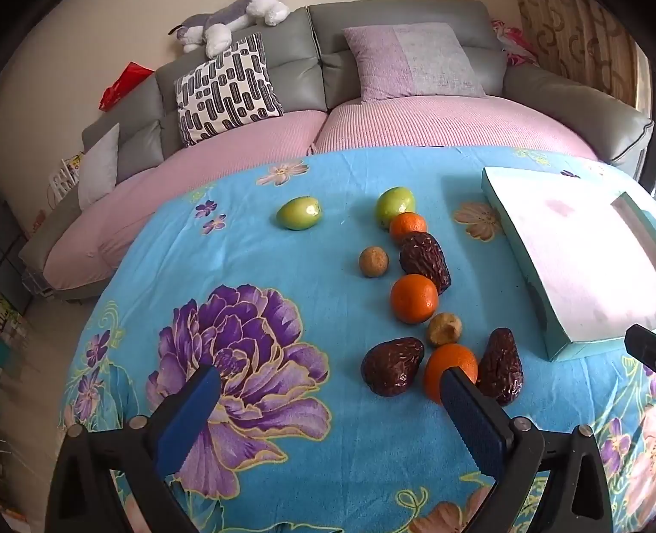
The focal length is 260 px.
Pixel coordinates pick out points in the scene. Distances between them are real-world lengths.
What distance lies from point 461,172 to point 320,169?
20.6 cm

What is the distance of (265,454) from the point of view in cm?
13.5

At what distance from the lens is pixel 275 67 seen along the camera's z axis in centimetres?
80.1

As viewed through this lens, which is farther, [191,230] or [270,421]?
[191,230]

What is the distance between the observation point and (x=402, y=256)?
0.209 meters

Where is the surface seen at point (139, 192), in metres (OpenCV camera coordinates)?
(-0.578, -0.244, 0.638)

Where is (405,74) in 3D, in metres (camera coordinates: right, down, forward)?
(0.226, -0.576, 0.601)

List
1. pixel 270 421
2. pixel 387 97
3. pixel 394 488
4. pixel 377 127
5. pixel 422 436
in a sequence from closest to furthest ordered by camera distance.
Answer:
pixel 394 488 → pixel 422 436 → pixel 270 421 → pixel 377 127 → pixel 387 97

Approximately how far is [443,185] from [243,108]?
737mm

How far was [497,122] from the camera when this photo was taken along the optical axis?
42.8 cm

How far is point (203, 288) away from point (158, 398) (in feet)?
0.402

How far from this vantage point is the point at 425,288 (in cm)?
17.3

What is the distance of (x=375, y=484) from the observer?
0.110 meters

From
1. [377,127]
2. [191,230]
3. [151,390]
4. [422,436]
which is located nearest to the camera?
[422,436]

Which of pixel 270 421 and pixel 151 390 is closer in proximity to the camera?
pixel 270 421

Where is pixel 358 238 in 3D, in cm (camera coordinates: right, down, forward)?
(3.1, -2.8, 26.2)

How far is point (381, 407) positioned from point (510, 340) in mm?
97

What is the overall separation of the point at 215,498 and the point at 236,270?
218 mm

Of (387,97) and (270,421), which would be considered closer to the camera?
(270,421)

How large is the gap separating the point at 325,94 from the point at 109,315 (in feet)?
3.176

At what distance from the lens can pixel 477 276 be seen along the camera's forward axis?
198 millimetres

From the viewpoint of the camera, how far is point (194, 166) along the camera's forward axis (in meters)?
0.602

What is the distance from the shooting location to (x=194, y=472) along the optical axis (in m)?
0.126
